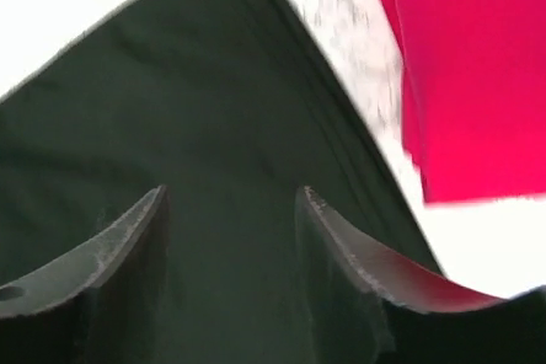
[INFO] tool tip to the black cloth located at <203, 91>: 12.6 centimetres
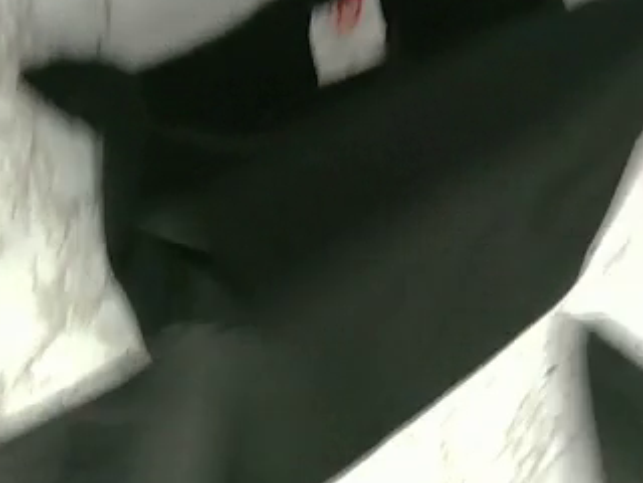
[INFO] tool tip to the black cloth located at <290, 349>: 13.4 centimetres
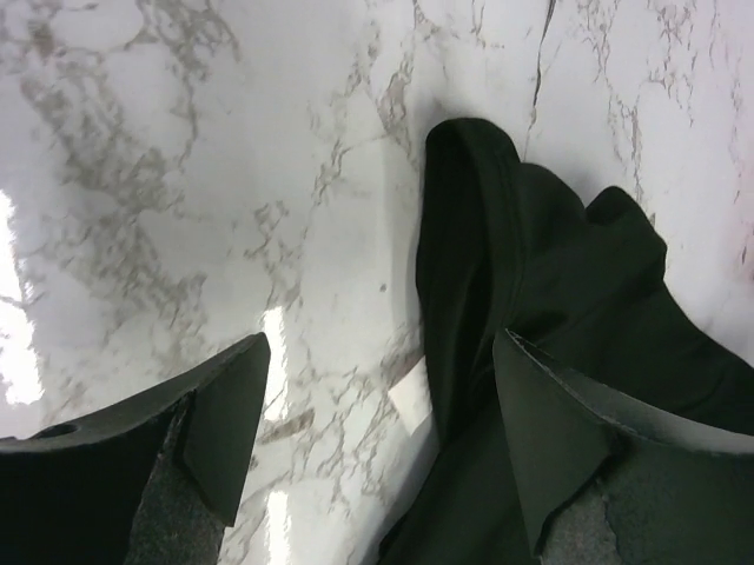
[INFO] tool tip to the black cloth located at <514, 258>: 6.8 centimetres
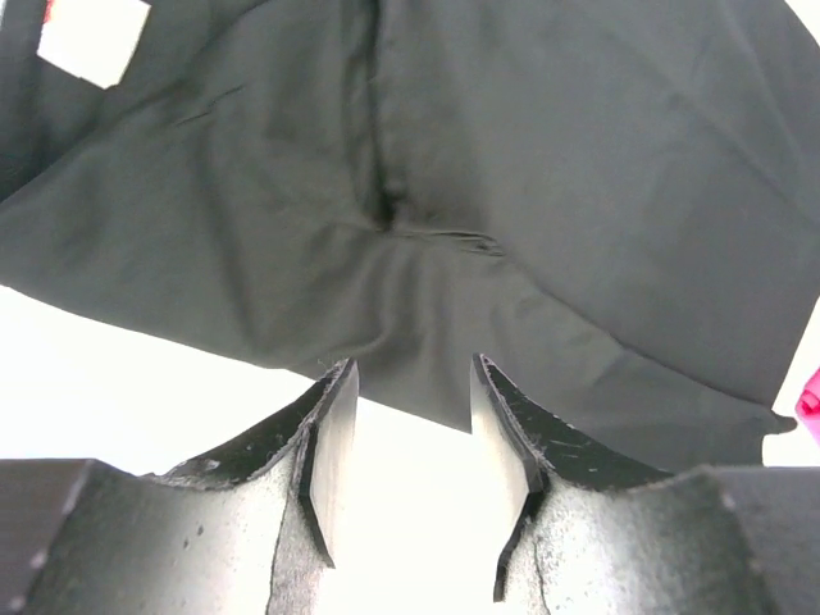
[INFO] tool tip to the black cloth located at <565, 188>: 19.1 centimetres
